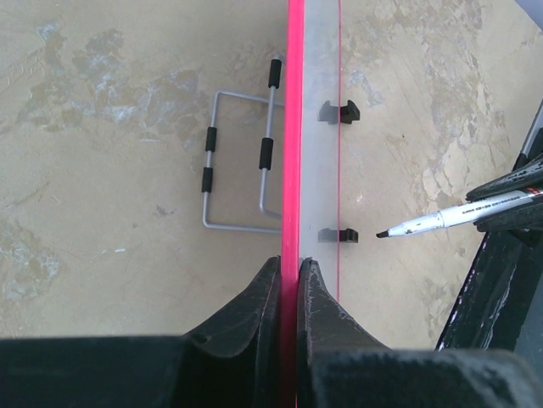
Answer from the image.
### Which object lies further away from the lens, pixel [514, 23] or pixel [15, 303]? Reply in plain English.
Pixel [514, 23], by depth.

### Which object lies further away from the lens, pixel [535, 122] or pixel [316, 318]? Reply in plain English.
Pixel [535, 122], by depth.

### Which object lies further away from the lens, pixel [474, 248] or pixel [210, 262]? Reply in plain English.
Pixel [474, 248], by depth.

